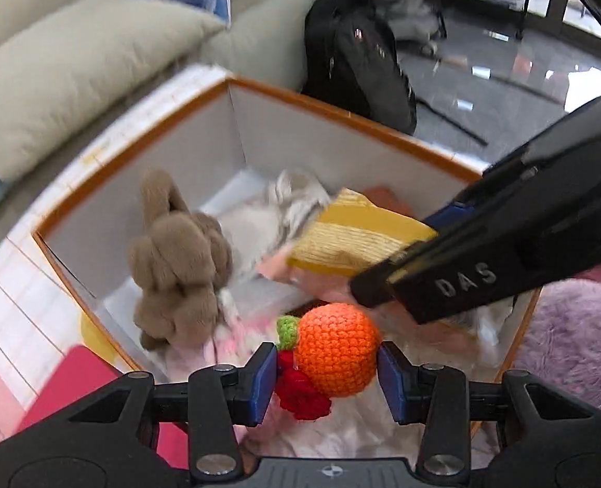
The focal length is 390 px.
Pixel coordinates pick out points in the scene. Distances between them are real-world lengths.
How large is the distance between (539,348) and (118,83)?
0.598 m

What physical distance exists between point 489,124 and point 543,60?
0.731 metres

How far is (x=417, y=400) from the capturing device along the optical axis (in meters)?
0.094

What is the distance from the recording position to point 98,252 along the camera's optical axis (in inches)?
11.59

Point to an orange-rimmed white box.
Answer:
(237,126)

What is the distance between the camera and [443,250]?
0.112m

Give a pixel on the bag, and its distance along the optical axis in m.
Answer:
(356, 240), 0.188 m

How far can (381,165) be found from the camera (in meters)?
0.286

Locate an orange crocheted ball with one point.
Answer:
(336, 350)

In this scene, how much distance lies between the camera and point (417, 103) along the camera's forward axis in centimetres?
112.9

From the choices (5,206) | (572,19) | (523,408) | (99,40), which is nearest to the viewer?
(523,408)

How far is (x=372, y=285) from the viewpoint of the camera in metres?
0.160

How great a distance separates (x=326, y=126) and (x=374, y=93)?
0.626m

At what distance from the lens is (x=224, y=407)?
82 millimetres

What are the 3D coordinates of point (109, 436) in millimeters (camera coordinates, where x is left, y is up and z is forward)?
(38, -37, 63)

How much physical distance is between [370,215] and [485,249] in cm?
10.3

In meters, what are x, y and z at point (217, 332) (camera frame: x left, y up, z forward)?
(0.050, -0.053, 0.226)

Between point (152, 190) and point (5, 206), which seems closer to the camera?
point (152, 190)

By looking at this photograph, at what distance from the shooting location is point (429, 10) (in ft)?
4.390

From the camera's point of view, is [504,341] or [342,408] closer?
[504,341]
